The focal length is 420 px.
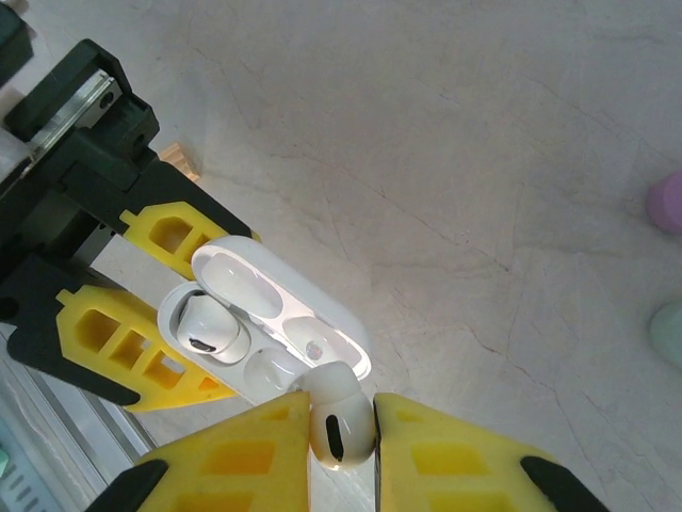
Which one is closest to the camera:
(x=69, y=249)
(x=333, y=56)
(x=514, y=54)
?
(x=69, y=249)

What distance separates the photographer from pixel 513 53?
0.28 metres

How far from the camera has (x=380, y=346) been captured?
0.29 m

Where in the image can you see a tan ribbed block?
[183,162]

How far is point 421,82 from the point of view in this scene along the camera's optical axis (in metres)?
0.29

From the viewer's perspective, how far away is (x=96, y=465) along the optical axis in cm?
32.7

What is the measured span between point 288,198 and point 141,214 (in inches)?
7.47

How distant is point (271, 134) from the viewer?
0.31 meters

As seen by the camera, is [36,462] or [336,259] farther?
[36,462]

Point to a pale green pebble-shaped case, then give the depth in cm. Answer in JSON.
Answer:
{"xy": [669, 333], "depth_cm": 23.7}

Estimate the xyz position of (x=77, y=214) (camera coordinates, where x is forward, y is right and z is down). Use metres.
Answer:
(0.135, -0.084, -0.014)

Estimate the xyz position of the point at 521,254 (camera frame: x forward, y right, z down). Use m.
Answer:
(0.275, 0.122, -0.002)

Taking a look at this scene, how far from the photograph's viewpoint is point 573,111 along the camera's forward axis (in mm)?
274

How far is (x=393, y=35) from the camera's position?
299 mm

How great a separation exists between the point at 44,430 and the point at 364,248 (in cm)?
29.8

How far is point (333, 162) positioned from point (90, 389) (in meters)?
0.22

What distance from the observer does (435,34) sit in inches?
11.56

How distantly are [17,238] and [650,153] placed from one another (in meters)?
0.33

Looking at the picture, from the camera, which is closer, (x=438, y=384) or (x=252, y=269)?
(x=252, y=269)
